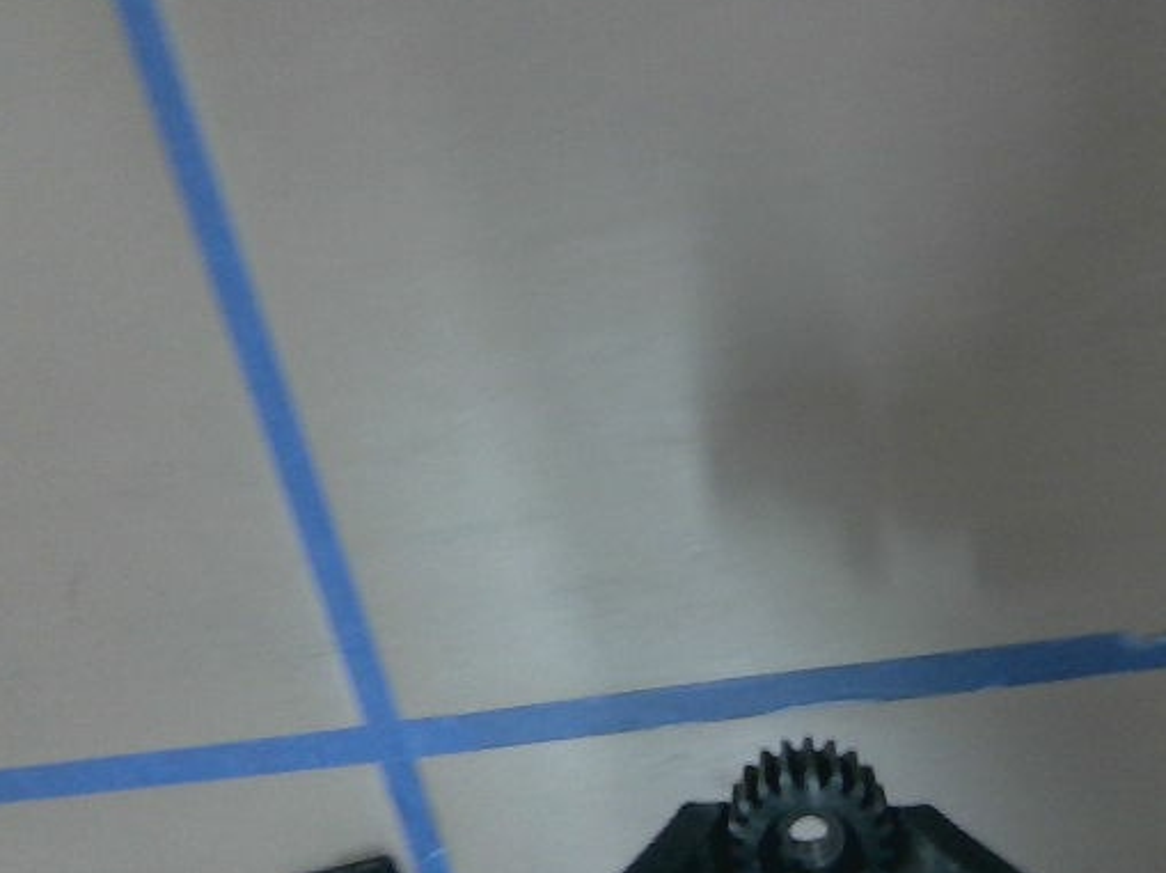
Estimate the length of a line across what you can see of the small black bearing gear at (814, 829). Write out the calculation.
True size ≈ 2.1 cm
Edge pixels: (734, 846), (893, 814)
Apparent size = sqrt((893 - 734)^2 + (846 - 814)^2) = 162 px
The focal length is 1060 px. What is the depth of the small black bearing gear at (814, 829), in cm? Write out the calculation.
Depth = focal length * true size / apparent size = 1060 * 2.1 / 162 = 13.7 cm
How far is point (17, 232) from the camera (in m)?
0.210
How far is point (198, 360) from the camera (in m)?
0.213
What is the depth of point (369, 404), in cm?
20.8
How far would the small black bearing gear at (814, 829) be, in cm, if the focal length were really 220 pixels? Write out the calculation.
Depth = focal length * true size / apparent size = 220 * 2.1 / 162 = 2.9 cm
